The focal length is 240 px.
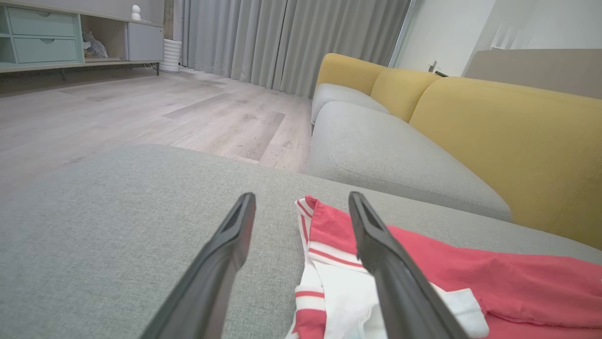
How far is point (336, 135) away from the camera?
2.672 feet

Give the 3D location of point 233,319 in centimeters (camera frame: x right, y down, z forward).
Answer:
(-4.9, 10.8, 16.2)

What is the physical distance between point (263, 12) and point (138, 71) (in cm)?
178.0

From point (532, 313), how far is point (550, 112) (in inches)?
30.77

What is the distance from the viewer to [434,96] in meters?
1.358

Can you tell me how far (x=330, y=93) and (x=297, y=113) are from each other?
65.5cm

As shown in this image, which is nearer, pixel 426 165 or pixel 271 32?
pixel 426 165

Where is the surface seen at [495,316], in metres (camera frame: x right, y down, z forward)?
(0.177, 0.133, 0.197)

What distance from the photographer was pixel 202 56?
3472 mm

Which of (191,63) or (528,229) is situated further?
(191,63)

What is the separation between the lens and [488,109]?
36.02 inches

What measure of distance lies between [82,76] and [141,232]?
252.0 cm

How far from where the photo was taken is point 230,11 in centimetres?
323.3

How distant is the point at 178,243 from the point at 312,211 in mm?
132

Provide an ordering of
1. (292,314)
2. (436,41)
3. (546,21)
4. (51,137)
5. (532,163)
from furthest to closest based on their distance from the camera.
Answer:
(436,41)
(546,21)
(51,137)
(532,163)
(292,314)

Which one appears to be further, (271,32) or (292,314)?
(271,32)

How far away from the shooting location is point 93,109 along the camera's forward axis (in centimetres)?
136.9

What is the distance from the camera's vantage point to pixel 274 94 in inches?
125.98

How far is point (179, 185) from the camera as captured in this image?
0.299m

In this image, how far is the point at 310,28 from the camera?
10.726ft

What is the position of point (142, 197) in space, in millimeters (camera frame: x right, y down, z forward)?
(-182, 32, 263)

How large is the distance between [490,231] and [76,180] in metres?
0.606

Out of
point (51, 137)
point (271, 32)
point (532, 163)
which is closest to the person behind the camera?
point (532, 163)
